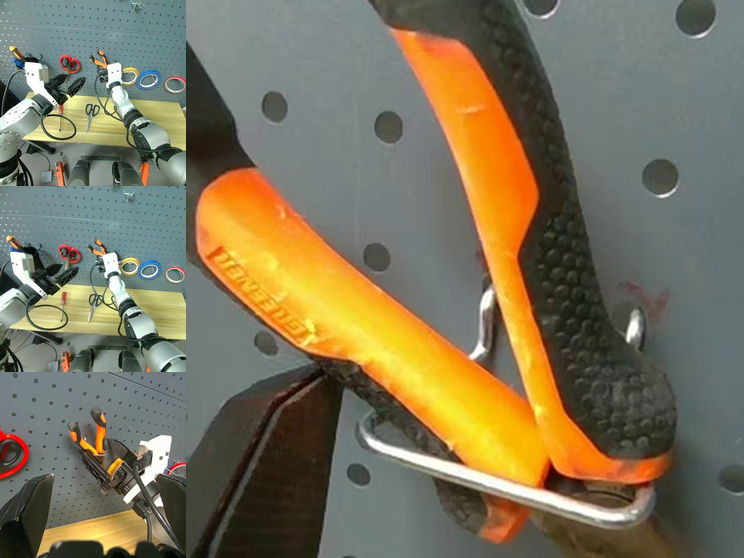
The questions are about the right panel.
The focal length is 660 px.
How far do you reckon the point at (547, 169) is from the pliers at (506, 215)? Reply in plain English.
I'd say 7 mm.
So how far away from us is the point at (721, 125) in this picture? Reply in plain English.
Maybe 100 mm.
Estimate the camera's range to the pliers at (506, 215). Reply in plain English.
Close to 70 mm.
